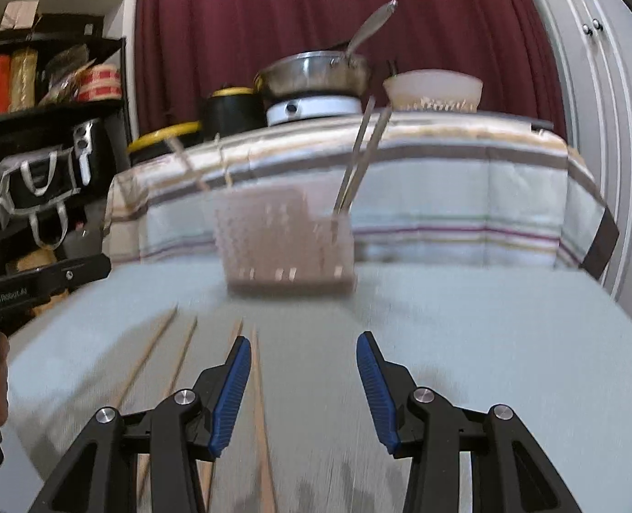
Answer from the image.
sensor-to-point at x=384, y=212 distance (centimetres): 49
the point at x=428, y=463 depth value (centimetres): 5
farther one between the point at x=253, y=118 and the point at x=97, y=355: point at x=253, y=118
distance from camera to the point at x=86, y=225 (centimetres): 79
